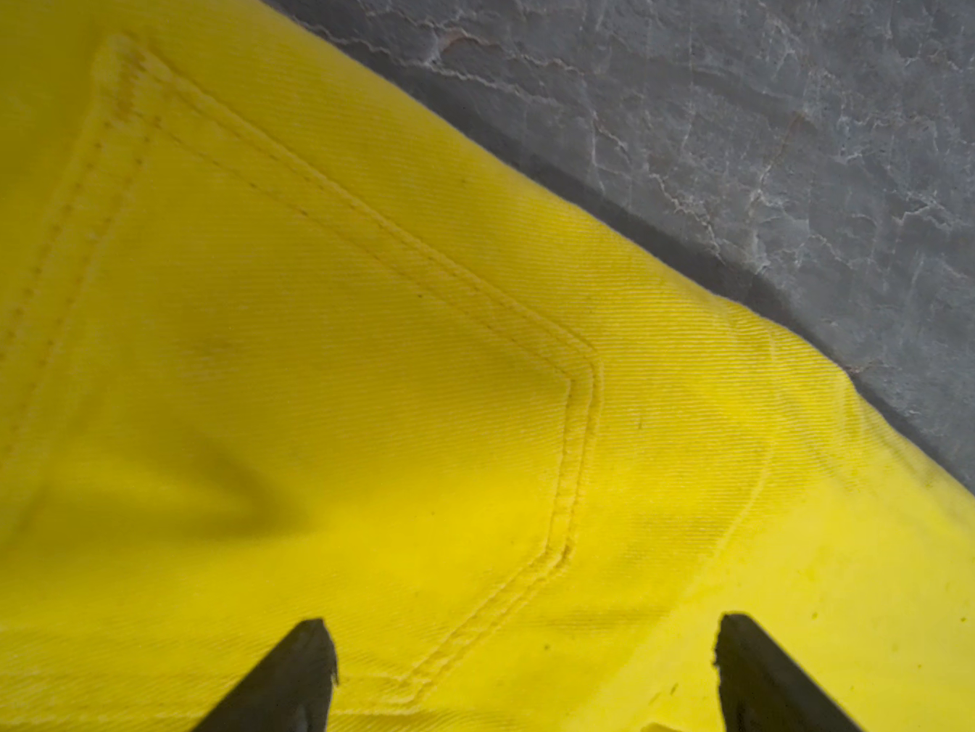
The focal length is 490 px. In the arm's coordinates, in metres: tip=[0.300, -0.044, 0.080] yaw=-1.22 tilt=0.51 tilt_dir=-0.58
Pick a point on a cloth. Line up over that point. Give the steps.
Cloth: pixel (238, 369)
Going straight down, the gripper lands at: (449, 543)
Error right in the picture ≈ -0.046 m
Error up in the picture ≈ 0.049 m
Picture right, in the arm's axes = (cos(yaw), sin(yaw)) = (cos(-1.22), sin(-1.22)) = (0.344, -0.939)
Picture up, in the arm's axes = (-sin(yaw), cos(yaw)) = (0.939, 0.344)
Move = error right × picture right + error up × picture up = -0.046 × (0.344, -0.939) + 0.049 × (0.939, 0.344) = (0.030, 0.060) m
New position = tip + move = (0.300, -0.044) + (0.030, 0.060) = (0.330, 0.016) m
Distance to move = √(0.030² + 0.060²) = 0.067 m
Lined up already (within 0.02 m)? 0.067 ≥ 0.02, so no
